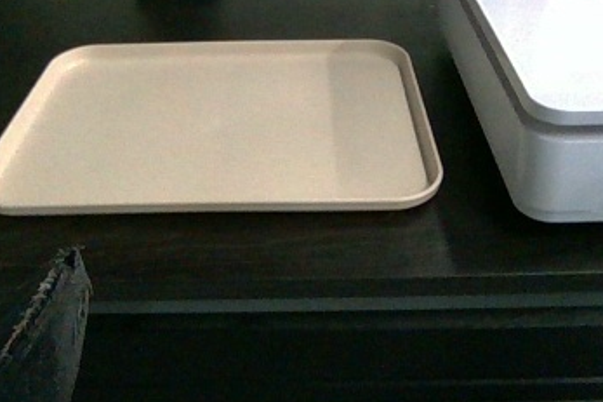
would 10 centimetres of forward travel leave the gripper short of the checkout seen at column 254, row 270 yes
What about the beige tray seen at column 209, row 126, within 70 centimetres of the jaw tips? yes
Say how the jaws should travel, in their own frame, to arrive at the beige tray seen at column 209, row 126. left: 76 millimetres, down: 206 millimetres, forward: 361 millimetres
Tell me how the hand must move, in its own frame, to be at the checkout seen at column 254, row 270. left: 35 millimetres, down: 210 millimetres, forward: 215 millimetres
